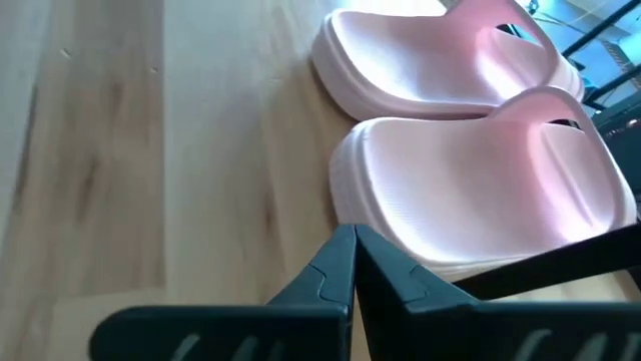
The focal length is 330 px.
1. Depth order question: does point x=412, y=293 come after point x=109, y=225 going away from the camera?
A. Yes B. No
B
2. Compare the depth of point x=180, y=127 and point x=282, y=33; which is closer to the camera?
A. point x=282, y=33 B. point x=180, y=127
B
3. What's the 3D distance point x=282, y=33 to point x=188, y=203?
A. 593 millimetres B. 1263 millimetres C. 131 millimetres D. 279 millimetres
C
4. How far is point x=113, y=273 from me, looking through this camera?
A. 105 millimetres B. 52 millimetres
A
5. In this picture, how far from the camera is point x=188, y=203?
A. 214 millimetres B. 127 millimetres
B
